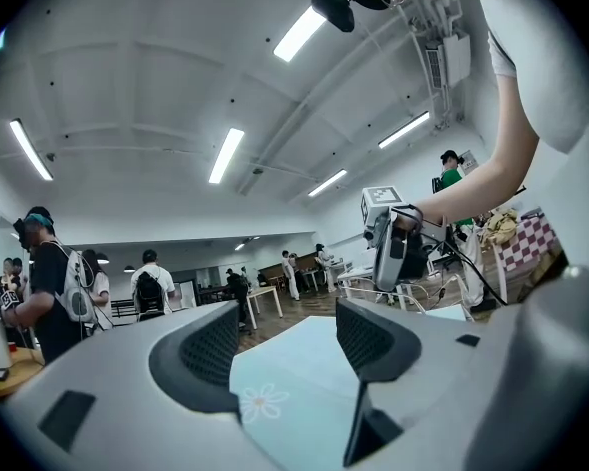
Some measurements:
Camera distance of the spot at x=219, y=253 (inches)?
187.5 inches.
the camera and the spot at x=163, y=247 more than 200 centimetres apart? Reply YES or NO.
YES.
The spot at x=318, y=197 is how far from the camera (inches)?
210.3 inches.
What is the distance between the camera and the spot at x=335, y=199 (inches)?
201.1 inches.
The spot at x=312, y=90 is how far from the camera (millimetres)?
1805 millimetres.
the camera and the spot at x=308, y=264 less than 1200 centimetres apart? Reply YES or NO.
YES.
